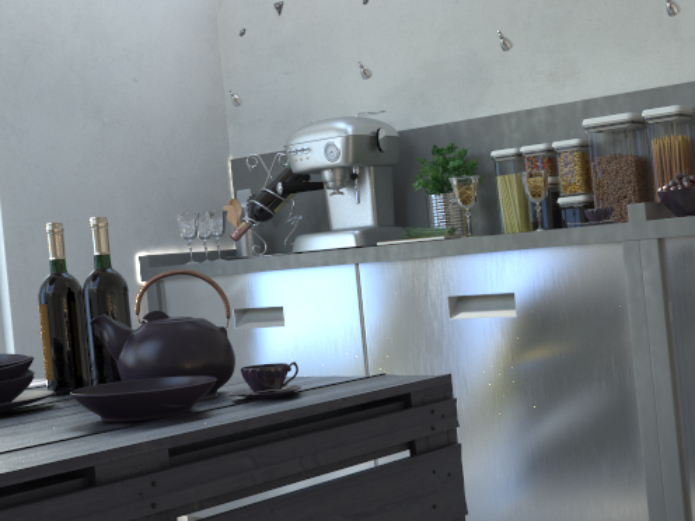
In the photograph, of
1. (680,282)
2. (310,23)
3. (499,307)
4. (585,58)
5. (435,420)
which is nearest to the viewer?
(435,420)

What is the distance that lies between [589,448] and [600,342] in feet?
1.03

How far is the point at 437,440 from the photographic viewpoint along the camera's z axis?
2140mm

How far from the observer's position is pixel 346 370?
162 inches

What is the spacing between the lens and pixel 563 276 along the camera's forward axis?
3.58 m

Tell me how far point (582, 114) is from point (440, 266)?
0.75 meters

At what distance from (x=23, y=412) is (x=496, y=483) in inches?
76.7

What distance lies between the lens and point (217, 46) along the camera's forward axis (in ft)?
16.8

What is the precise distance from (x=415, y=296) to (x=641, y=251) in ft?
2.62

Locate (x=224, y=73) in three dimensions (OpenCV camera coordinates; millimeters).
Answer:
(-511, -784, 5126)

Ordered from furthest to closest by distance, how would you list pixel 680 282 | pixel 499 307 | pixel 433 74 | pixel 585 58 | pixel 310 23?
pixel 310 23 > pixel 433 74 > pixel 585 58 > pixel 499 307 > pixel 680 282

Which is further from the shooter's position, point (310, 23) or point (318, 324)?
point (310, 23)

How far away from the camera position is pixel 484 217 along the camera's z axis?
14.3 feet

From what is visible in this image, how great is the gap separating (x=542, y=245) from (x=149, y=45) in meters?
1.99

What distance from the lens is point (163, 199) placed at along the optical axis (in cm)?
481

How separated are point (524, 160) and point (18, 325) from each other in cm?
183

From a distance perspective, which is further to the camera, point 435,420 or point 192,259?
point 192,259

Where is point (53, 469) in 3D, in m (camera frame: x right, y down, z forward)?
(-0.37, 0.26, 1.50)

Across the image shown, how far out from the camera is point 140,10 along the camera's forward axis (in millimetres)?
4799

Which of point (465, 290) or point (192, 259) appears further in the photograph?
point (192, 259)

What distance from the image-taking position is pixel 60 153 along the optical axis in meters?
4.44

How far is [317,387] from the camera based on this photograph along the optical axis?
212cm

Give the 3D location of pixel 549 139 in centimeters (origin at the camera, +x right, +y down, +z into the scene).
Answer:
(69, -41, 419)
